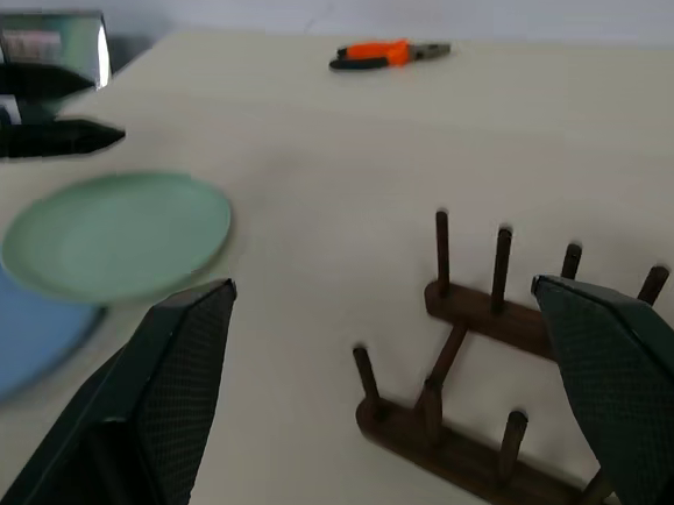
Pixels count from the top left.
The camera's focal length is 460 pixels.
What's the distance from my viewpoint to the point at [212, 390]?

around 3.5 inches

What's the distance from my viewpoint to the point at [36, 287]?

around 14.1 inches

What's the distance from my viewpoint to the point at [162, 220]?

around 17.2 inches

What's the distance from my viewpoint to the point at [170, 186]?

around 18.4 inches

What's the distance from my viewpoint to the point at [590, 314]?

around 3.3 inches

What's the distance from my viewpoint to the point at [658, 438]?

around 2.6 inches

